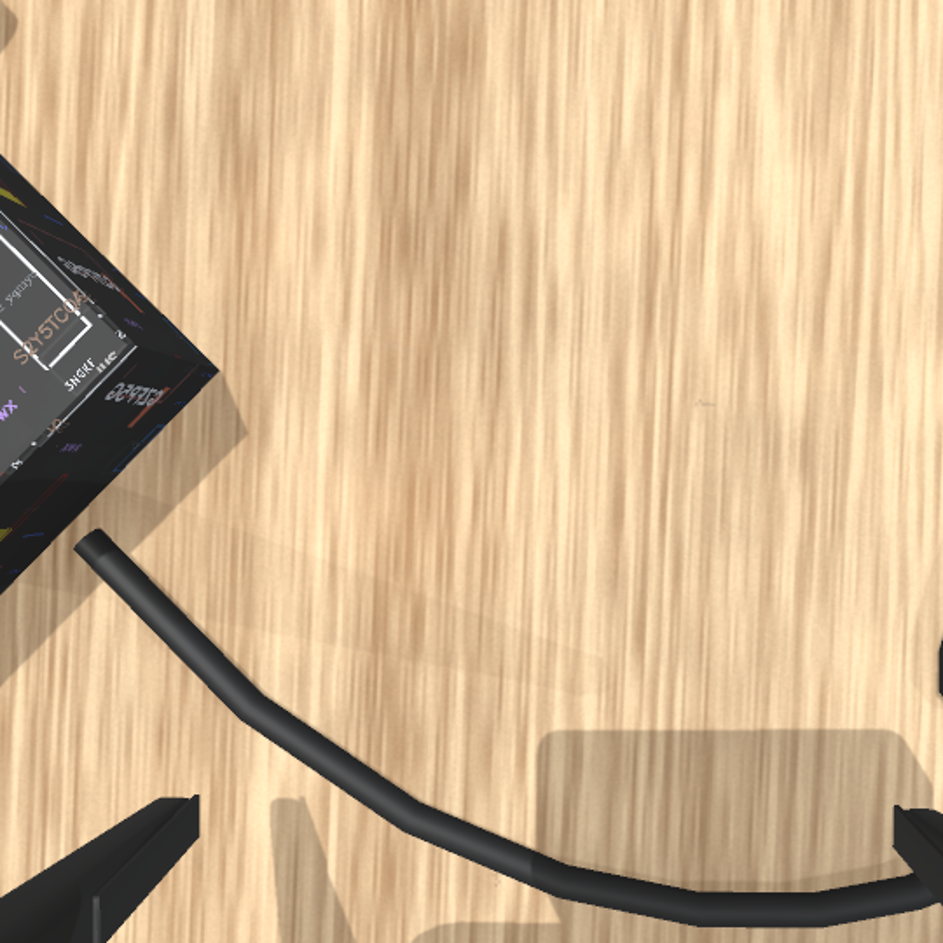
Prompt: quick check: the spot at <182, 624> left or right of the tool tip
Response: left

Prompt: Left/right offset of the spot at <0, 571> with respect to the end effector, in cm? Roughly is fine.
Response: left 11 centimetres

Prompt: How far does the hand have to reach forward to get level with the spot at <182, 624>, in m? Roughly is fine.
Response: 0.04 metres

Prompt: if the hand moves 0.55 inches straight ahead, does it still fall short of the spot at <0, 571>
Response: yep

